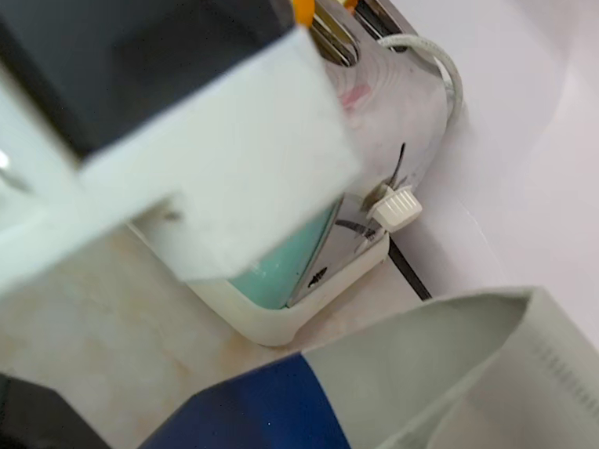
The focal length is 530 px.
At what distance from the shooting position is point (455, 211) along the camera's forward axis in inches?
20.07

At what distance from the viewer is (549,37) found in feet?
1.35

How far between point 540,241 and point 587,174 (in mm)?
69

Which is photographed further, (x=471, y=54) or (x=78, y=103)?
(x=471, y=54)

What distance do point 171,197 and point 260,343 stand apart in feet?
1.11

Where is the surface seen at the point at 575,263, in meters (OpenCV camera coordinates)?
(0.238, 0.030, 0.419)

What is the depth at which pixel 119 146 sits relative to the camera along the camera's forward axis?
0.216ft

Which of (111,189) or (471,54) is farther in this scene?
(471,54)

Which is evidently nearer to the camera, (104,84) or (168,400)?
(104,84)

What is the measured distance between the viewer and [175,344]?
391 mm

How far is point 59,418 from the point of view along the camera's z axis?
0.348ft

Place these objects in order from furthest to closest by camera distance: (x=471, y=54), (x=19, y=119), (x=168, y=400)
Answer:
(x=471, y=54) → (x=168, y=400) → (x=19, y=119)

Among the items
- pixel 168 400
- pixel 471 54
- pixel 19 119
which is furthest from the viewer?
pixel 471 54

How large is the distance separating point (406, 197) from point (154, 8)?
0.33 m

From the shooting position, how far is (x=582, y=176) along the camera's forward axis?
40.4cm

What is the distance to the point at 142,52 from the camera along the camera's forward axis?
0.07 metres

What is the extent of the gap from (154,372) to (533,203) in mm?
329

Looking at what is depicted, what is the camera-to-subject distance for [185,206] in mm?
70

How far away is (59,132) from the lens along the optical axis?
65mm

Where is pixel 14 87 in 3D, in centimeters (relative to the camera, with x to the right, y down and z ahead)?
(-2.8, -1.2, 6.3)

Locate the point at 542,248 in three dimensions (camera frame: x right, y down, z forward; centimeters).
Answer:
(21.8, 1.9, 44.1)
